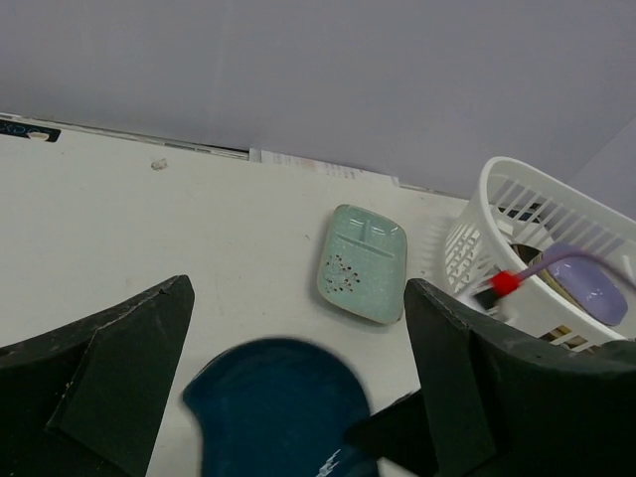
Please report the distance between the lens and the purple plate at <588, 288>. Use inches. About 24.1 in.
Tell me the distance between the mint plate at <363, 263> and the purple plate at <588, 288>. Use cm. It comes to 36.1 cm.
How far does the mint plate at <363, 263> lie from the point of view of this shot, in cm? Around 61.1 cm.
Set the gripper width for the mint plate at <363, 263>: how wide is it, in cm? Best guess: 13.9 cm.
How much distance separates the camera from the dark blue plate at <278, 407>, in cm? The depth is 33.8 cm.
